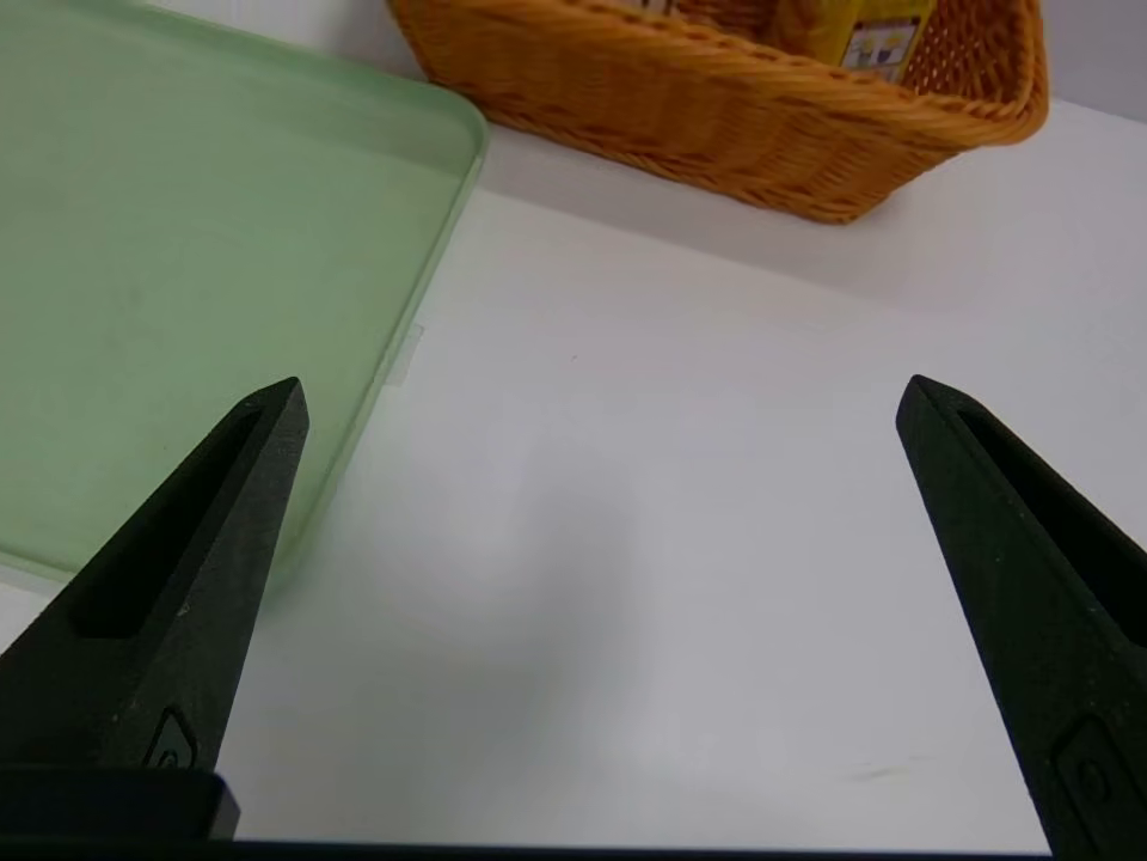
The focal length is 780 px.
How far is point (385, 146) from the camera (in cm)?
36.0
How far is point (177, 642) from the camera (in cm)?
7.5
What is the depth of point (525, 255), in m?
0.34
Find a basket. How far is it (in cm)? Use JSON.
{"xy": [768, 127], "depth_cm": 32.3}
